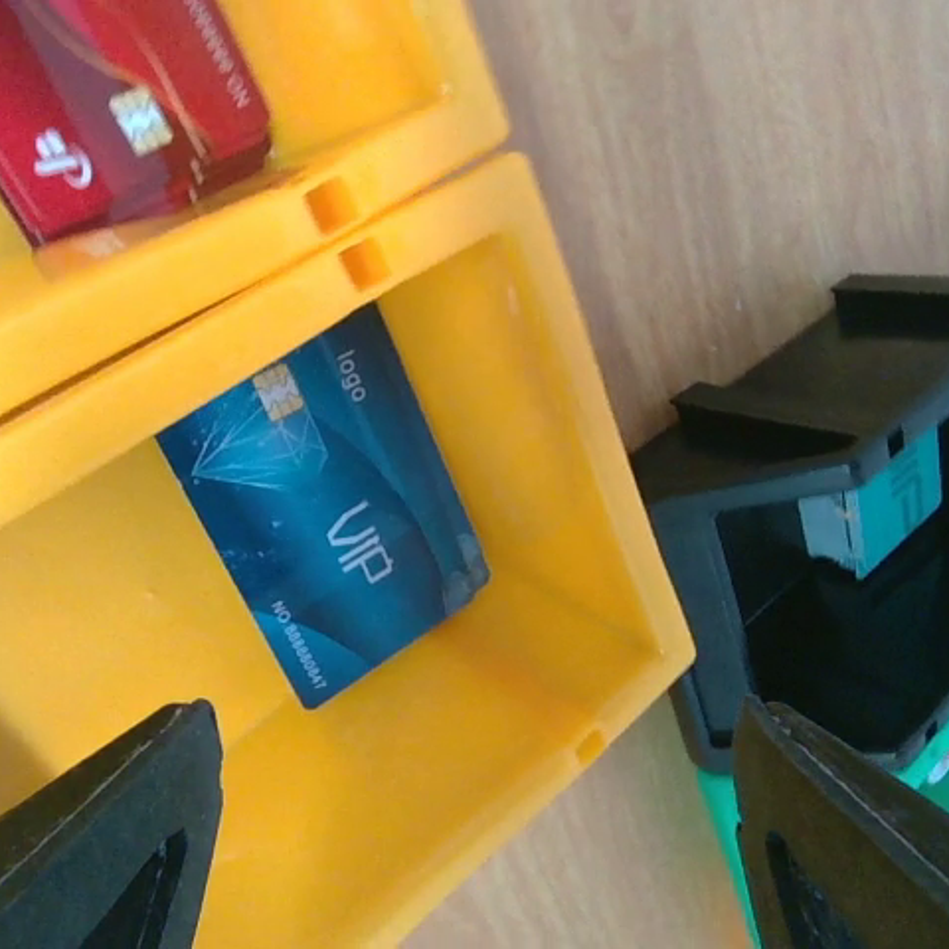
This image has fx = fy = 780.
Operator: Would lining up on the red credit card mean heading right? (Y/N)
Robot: N.
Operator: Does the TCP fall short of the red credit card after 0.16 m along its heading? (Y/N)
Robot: N.
